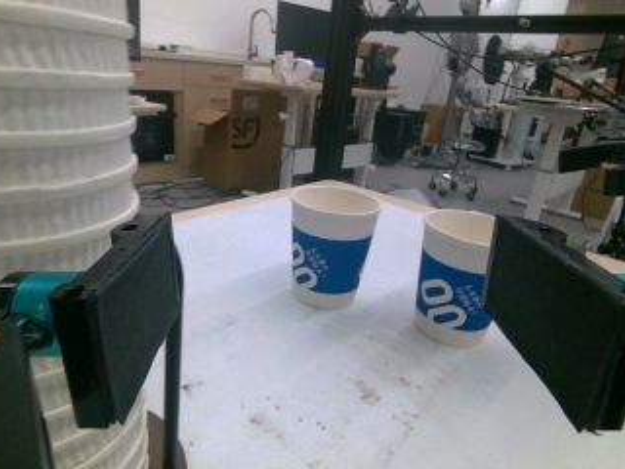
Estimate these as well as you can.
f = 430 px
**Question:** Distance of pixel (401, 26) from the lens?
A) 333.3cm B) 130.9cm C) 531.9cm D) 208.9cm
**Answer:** B

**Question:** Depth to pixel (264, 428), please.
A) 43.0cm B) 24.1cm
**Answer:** B

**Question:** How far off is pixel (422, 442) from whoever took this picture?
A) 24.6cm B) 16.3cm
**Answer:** A

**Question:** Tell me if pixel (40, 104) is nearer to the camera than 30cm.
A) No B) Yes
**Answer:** B

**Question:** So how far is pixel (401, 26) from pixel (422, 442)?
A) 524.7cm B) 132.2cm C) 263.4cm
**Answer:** B

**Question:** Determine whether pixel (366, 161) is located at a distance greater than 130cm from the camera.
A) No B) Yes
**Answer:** B

